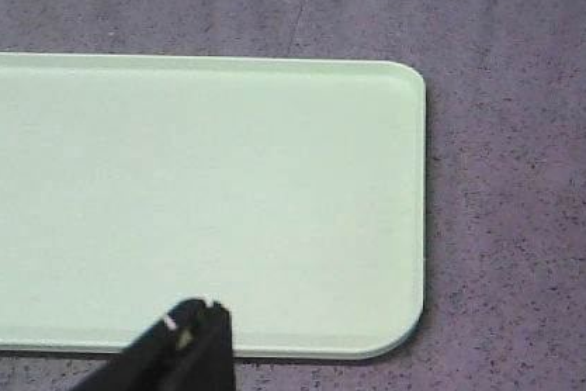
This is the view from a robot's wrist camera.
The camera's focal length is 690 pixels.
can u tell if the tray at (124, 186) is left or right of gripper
left

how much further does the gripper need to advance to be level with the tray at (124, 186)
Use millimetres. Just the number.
297

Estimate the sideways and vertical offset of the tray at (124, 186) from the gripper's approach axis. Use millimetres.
left by 174; down by 100

